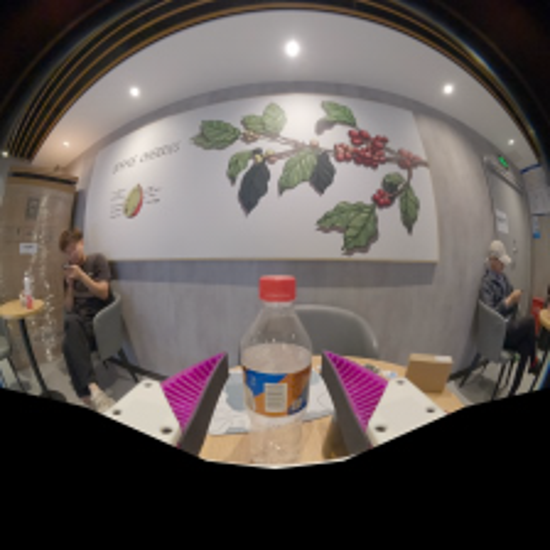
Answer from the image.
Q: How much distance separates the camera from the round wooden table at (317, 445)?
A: 23.1 cm.
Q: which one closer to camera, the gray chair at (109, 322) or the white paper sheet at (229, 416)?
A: The white paper sheet.
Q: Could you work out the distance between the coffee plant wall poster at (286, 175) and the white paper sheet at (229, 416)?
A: 124.0 cm.
